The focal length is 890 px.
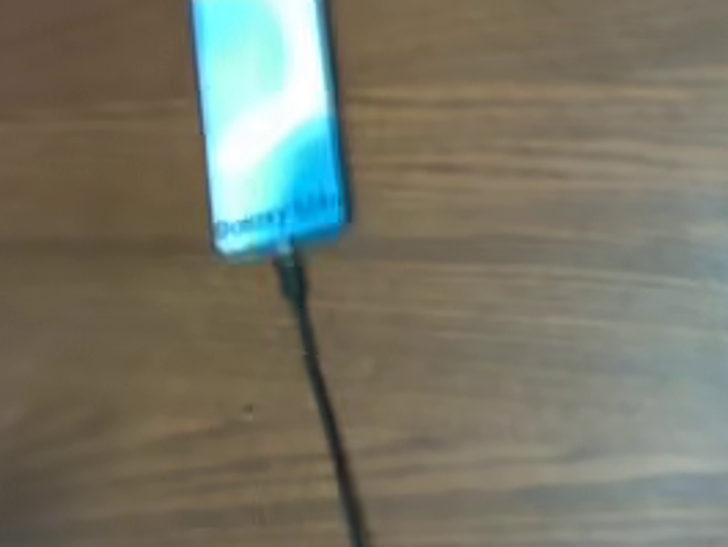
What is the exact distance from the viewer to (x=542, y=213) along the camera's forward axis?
38.9 centimetres

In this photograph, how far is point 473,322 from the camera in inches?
15.62

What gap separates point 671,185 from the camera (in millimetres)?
363

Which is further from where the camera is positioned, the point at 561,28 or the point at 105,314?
the point at 105,314

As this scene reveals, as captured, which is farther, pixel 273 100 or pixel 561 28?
pixel 273 100

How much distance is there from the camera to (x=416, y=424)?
0.40 m

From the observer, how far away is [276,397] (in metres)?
0.44

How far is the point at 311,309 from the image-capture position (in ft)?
1.44

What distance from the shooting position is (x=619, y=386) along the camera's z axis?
0.36m

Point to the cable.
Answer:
[358,545]

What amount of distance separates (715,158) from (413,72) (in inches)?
5.89

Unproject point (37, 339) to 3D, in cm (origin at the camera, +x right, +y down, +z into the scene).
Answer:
(-17.5, 3.7, 51.7)

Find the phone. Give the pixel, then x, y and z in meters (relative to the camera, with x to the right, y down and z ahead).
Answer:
(265, 89), at (-0.047, -0.091, 0.460)

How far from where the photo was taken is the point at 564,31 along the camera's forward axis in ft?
1.30

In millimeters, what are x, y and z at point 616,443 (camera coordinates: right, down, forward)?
(105, 71, 358)

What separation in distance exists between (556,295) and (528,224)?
0.04 metres

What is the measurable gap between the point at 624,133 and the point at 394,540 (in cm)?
20.7

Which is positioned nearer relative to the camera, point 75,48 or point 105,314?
point 105,314

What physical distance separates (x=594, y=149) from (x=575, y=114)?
19 millimetres
